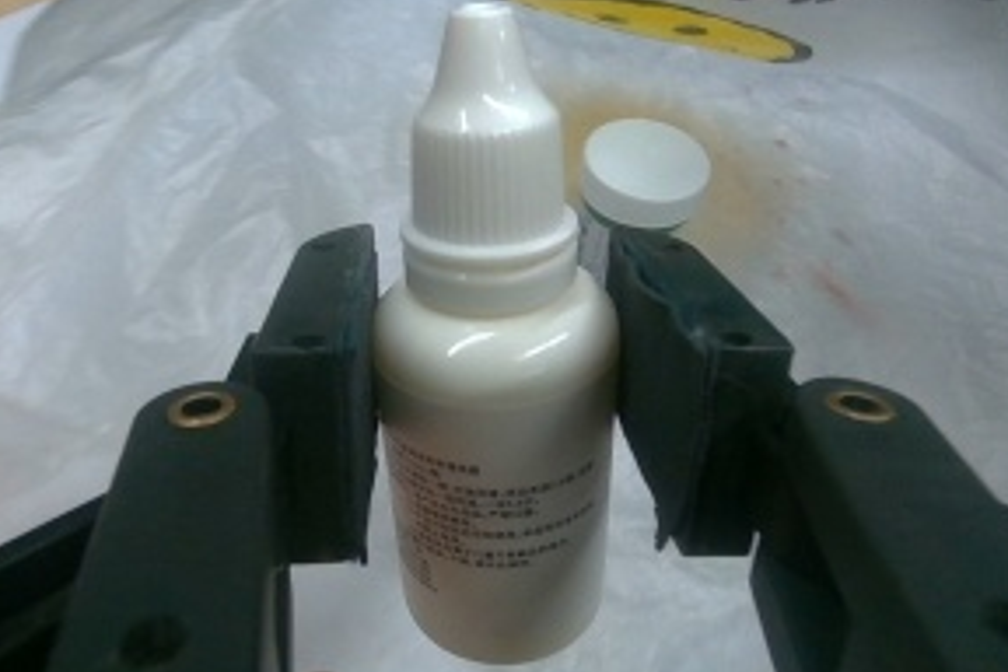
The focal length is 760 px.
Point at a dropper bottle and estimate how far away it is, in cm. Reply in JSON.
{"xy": [495, 358], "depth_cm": 9.2}
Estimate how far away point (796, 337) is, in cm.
26.7
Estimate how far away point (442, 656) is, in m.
0.20
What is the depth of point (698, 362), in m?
0.08
